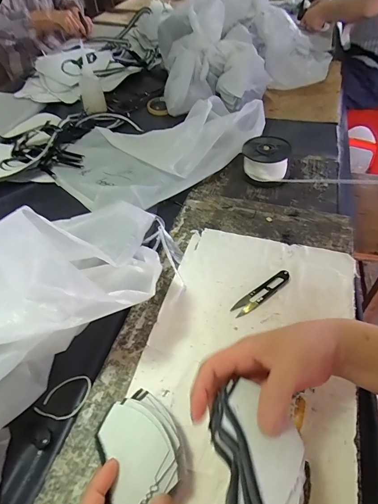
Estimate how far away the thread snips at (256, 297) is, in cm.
45.3
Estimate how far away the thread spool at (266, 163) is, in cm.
63.7
